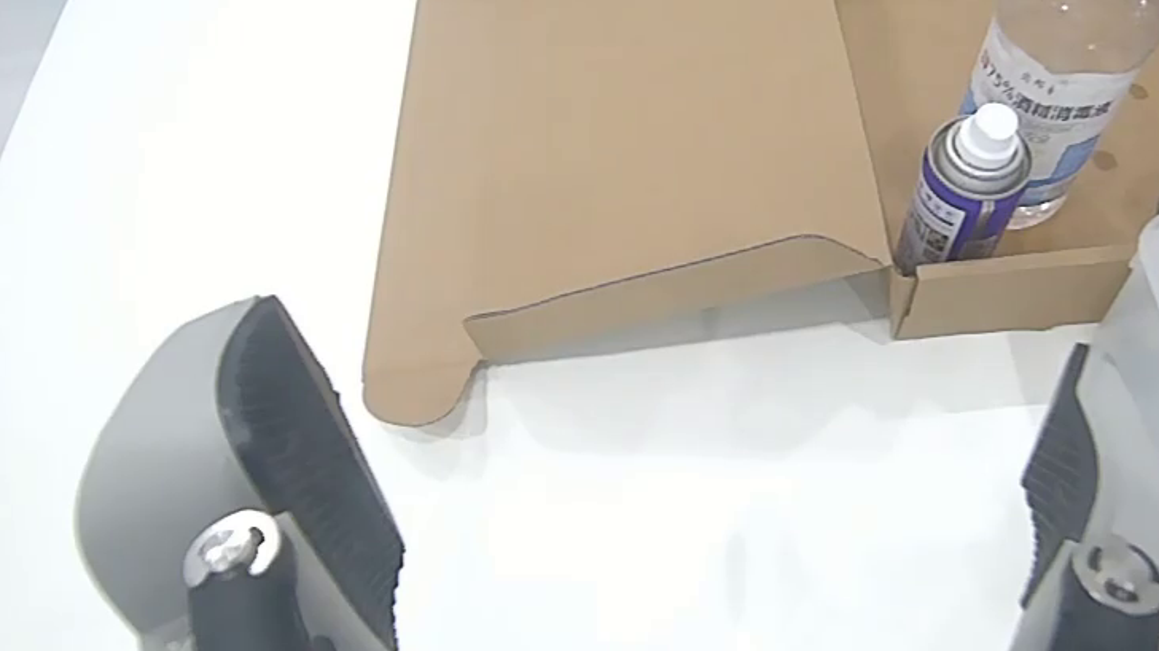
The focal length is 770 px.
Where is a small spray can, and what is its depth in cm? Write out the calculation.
Position in the image: (978, 161)
Endpoints: (920, 178), (1014, 207)
Apparent size = √((1014 − 920)² + (207 − 178)²) = 98 px
Real size ≈ 4.0 cm
Depth = focal length × real size / apparent size = 770 × 4.0 / 98 = 31.4 cm
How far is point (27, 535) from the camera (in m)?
0.378
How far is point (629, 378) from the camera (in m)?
0.387
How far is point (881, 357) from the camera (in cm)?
38.0
